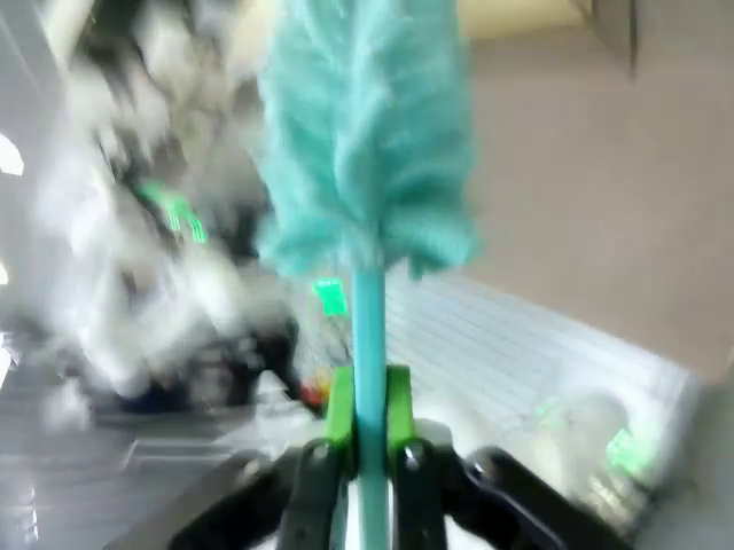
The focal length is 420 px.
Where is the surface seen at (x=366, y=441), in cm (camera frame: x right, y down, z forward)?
(0.0, 4.8, 12.2)

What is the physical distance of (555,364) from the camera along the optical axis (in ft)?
2.191

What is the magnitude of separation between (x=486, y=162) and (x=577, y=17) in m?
0.295

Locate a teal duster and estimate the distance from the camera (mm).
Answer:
[367, 172], 105 mm

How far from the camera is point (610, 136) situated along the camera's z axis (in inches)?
18.79

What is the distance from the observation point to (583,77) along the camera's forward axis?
0.502m

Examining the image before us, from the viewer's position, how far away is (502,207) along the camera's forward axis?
62.1 centimetres

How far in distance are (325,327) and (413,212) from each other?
3.372ft

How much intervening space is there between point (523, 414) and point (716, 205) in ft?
1.627

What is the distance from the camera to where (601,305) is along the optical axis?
49.2cm

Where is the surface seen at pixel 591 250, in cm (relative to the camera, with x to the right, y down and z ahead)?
(30.3, -4.6, 50.6)

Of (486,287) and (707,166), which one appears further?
(486,287)

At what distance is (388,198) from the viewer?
0.109 metres

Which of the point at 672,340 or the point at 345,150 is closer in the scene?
the point at 345,150

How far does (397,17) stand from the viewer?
99 millimetres

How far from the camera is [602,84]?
0.479m

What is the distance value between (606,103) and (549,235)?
0.697ft

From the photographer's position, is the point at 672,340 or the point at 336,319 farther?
the point at 336,319
